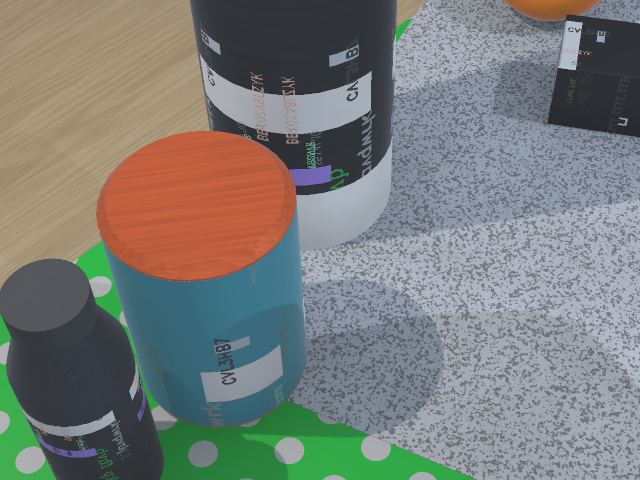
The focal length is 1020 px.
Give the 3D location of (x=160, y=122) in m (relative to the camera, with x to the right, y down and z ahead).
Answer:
(-0.300, -0.221, 1.929)

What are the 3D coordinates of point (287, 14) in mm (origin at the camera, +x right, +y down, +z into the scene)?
(-12, -86, 391)

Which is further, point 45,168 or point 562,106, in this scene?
point 45,168

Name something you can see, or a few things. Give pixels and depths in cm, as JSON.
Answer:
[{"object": "bottle", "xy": [77, 377], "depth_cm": 34.6}]

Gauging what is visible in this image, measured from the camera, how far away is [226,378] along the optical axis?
40.5 cm

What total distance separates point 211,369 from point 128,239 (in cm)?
6.7

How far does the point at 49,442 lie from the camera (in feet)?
1.222

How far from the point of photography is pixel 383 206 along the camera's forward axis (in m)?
0.511

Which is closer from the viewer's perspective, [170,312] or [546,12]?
[170,312]

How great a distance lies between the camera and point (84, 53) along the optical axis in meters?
2.066

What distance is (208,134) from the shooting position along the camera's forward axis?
396mm

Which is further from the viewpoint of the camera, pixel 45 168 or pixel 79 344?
pixel 45 168

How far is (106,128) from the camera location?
1.923 metres

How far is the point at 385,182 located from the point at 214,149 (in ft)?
0.433

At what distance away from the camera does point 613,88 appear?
0.521 meters

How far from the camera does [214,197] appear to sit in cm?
37.4

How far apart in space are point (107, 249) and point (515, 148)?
253 mm
